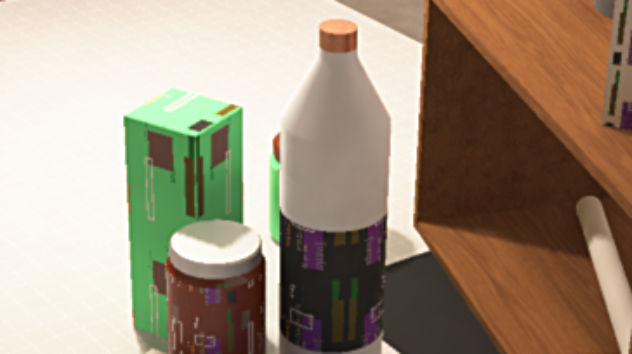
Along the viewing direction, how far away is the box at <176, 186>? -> About 1.36 meters.
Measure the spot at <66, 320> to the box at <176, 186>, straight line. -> About 0.19 meters.
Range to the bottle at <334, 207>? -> About 1.29 meters.
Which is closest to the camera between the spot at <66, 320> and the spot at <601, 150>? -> The spot at <601, 150>.
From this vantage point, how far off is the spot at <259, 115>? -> About 1.85 meters.
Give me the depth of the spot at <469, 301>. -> About 1.49 meters.
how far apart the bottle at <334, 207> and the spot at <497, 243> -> About 0.33 meters.
